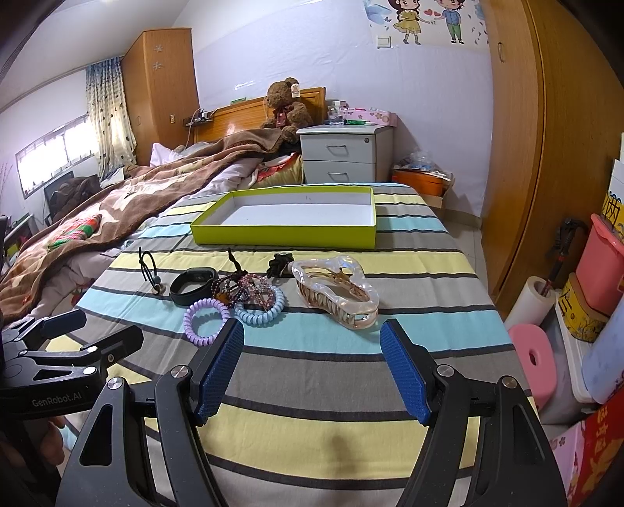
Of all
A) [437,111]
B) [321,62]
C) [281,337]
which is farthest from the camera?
[321,62]

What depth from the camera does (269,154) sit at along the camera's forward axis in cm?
116.7

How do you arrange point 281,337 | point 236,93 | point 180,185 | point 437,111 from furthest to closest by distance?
point 236,93, point 437,111, point 180,185, point 281,337

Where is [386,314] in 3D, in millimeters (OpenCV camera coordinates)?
(72, 50, 215)

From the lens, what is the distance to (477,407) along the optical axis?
5.7cm

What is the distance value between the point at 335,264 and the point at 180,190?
0.94 metres

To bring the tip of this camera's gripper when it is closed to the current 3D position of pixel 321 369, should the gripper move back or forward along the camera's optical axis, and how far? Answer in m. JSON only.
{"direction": "forward", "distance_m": 0.047}

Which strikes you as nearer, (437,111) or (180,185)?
(180,185)

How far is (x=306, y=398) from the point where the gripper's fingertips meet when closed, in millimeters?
70

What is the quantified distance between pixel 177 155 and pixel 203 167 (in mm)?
813

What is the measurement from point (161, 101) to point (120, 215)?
5.507 ft

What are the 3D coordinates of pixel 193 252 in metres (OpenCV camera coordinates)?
(-0.180, -0.014, 0.339)

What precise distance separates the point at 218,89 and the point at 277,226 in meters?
2.25

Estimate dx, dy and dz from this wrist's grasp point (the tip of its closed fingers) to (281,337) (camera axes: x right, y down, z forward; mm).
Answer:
(-27, 31, 78)

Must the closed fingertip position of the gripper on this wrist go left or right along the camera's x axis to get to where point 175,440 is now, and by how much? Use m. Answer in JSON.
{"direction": "left", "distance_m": 0.037}

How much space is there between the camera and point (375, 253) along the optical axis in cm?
29.6

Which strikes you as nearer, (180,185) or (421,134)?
(180,185)

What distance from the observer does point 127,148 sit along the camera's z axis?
1925 mm

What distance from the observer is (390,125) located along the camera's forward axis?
3.803 ft

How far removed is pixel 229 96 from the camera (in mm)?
1695

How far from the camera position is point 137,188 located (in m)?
1.15

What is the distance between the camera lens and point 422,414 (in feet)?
0.20

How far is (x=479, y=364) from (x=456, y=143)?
1.43 meters

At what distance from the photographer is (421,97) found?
106.1 cm

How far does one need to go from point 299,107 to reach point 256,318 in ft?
4.40

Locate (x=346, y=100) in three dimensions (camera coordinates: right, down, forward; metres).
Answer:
(0.238, -1.048, 1.297)

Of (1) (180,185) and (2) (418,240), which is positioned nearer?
(2) (418,240)
